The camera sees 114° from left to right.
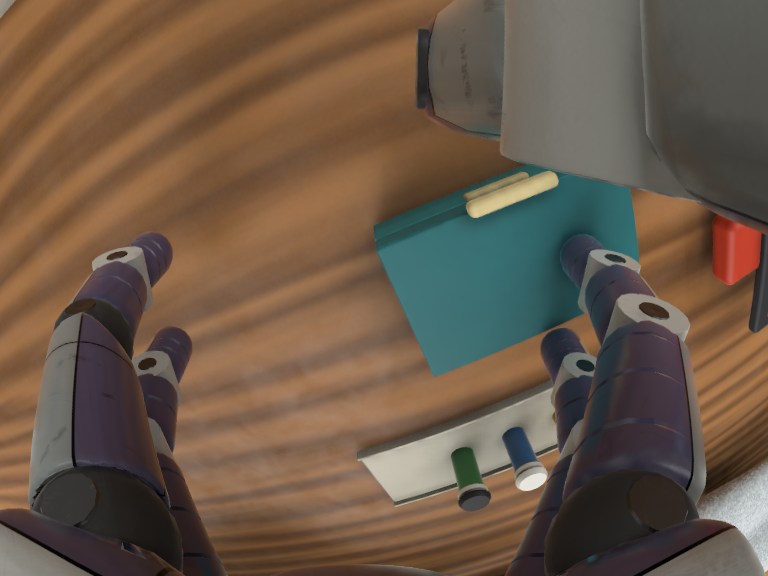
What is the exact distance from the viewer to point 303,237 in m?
0.236

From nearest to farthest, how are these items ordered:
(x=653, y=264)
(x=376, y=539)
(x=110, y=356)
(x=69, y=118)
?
(x=110, y=356) → (x=69, y=118) → (x=653, y=264) → (x=376, y=539)

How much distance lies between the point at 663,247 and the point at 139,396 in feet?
1.120

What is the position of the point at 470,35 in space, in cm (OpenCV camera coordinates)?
(1.0, -3.0, 3.8)

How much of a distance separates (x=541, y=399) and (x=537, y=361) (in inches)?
1.58

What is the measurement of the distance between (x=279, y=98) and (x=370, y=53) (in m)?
0.058

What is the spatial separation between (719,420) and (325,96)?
611 millimetres

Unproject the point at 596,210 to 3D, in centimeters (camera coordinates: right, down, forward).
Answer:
(11.9, -4.3, 19.0)

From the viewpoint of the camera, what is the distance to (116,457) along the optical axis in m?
0.054

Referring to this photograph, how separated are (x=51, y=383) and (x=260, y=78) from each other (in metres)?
0.193

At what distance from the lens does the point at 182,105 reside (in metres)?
0.194

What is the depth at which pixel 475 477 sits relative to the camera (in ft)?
0.945

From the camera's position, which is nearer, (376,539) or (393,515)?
(393,515)

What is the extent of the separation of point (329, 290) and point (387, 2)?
7.28 inches

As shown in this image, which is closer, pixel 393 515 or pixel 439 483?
pixel 439 483

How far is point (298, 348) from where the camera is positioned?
0.271 m

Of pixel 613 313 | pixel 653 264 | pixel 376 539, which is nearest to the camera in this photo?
pixel 613 313

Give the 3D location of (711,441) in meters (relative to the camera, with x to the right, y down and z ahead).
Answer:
(0.488, 0.229, 0.394)

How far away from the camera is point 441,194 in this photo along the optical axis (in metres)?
0.229

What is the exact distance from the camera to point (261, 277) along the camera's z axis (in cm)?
24.6

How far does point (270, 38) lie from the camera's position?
0.599 feet

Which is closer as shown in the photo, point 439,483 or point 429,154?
point 429,154

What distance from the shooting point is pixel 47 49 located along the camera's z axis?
0.522 ft
